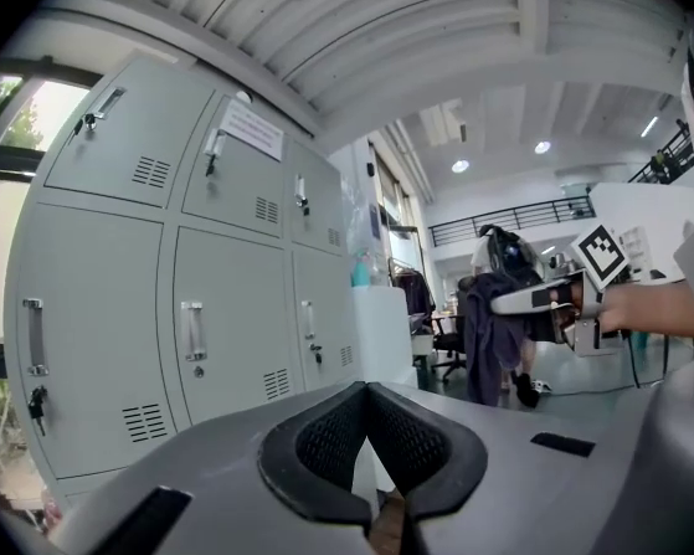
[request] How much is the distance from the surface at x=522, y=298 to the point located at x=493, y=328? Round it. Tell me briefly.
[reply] Around 2 inches, point to point.
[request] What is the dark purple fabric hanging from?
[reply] The other gripper, on the right
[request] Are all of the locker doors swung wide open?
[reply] No, the locker doors in view are shut.
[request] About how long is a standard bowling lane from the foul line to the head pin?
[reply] It is about 18 metres, or 60 feet, long.
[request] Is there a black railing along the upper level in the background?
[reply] Yes, there is.
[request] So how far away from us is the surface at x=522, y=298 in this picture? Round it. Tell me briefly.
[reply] 7 inches, roughly.
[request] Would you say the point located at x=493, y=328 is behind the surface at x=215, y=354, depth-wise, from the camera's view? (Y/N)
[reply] N
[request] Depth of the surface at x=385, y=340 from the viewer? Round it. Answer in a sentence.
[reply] It's 32 inches away.
